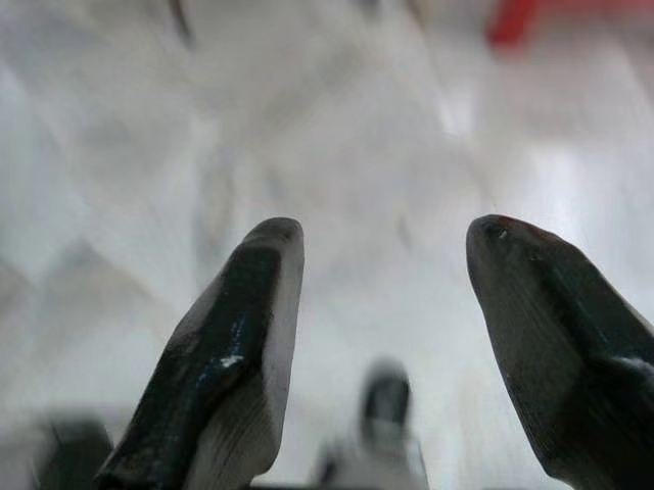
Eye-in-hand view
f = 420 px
**Question:** how far away is pixel (452, 117) from the camera in this shot
Answer in cm. Answer in JSON.
**Answer:** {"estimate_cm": 84.7}

**Question:** Camera-to-pixel (464, 434) range (cm)? Answer in JSON.
**Answer:** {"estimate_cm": 60.3}

**Question:** Find the depth of pixel (428, 428). Answer in cm. Answer in JSON.
**Answer:** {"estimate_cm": 61.6}

**Question:** Check which of pixel (492, 226) and pixel (327, 168) is farther from the camera. Answer in JSON.
**Answer:** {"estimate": "pixel (327, 168)"}

**Question:** Distance from pixel (612, 25) to pixel (428, 428) (cm)? Answer in JSON.
**Answer:** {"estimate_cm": 89.5}

**Question:** For the log: distance between pixel (327, 168) and pixel (464, 434) (cm)? Answer in JSON.
**Answer:** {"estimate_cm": 52.7}

